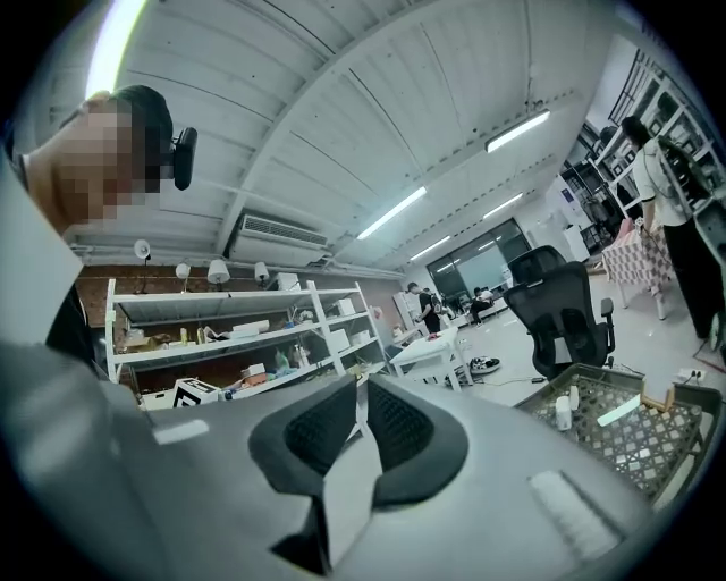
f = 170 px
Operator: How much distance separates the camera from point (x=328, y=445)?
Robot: 7 cm
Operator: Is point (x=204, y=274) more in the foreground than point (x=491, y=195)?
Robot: yes
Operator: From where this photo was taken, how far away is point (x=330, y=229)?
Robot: 275 cm
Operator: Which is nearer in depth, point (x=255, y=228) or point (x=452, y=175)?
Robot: point (x=255, y=228)
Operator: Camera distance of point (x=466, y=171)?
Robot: 235 cm
